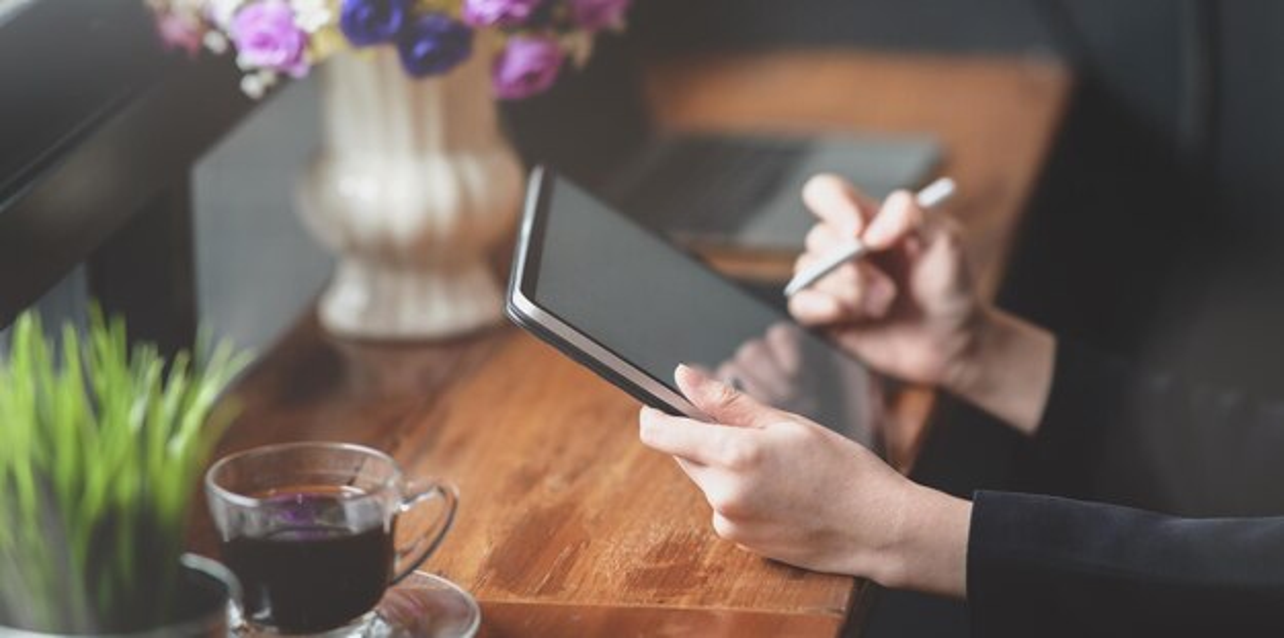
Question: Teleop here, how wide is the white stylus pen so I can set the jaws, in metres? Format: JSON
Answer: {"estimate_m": 0.01}

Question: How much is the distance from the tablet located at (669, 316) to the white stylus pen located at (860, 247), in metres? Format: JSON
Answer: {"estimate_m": 0.16}

